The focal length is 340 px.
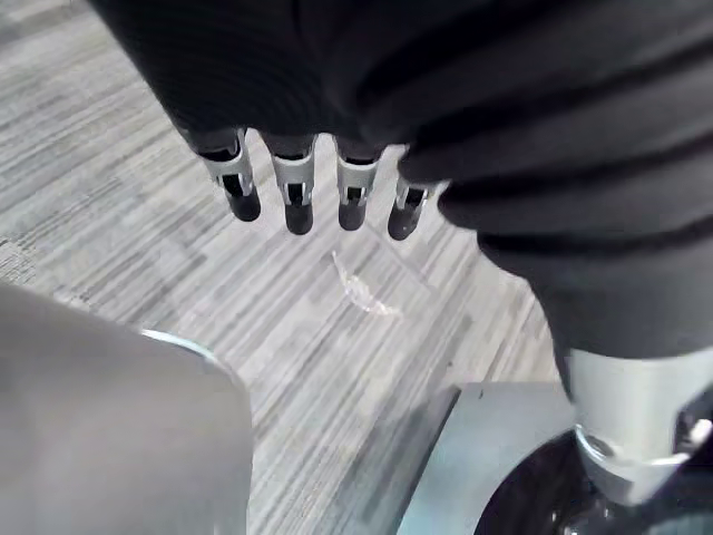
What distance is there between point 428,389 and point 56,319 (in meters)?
0.645

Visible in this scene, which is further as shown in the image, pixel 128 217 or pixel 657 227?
pixel 128 217

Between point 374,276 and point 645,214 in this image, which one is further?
point 374,276

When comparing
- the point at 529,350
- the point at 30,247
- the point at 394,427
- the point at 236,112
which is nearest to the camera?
the point at 236,112

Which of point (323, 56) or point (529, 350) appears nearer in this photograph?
point (323, 56)

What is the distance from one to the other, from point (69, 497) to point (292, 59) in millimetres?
175

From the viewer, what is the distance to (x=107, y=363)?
15.2cm

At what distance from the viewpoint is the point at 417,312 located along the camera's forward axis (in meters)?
0.732

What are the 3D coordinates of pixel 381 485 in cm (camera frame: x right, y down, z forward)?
(2.8, 36.9, 60.4)

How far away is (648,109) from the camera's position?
5.8cm

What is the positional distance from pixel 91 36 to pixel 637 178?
837 millimetres

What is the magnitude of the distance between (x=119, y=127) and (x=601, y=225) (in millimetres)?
712

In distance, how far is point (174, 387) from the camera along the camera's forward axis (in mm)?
174

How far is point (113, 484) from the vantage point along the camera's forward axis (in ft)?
0.469

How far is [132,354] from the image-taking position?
164 millimetres

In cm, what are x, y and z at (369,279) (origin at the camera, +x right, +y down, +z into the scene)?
(0.7, 0.2, 70.1)

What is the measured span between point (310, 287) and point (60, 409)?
507 mm

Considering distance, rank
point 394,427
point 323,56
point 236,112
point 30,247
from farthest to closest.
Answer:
1. point 394,427
2. point 30,247
3. point 236,112
4. point 323,56

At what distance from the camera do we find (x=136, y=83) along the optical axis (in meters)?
0.592

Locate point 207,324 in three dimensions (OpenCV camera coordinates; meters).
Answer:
(-0.255, 0.075, 0.545)

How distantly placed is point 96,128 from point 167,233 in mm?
203

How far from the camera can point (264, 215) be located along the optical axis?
63.3cm

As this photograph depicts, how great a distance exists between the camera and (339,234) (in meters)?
0.696
